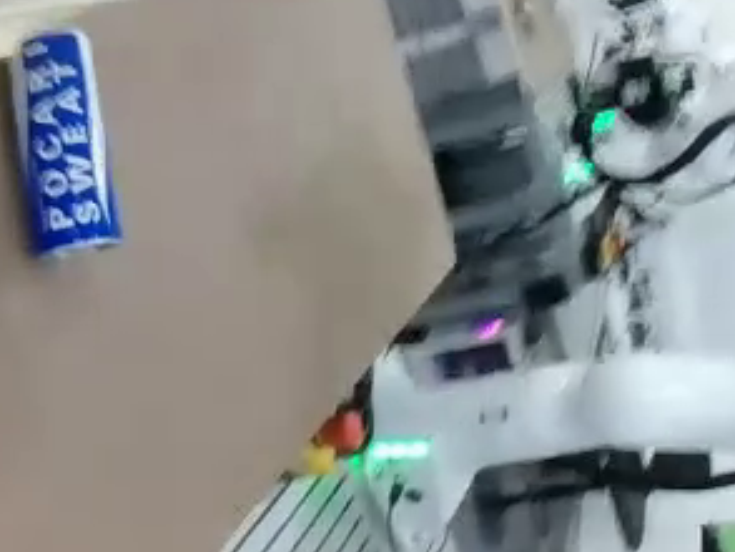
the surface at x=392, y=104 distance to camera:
111.3cm
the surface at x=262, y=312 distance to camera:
74.7cm
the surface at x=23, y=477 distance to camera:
47.5cm
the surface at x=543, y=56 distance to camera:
271.5cm
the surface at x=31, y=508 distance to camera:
47.5cm
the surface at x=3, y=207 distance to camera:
50.1cm
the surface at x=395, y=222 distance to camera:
104.9cm
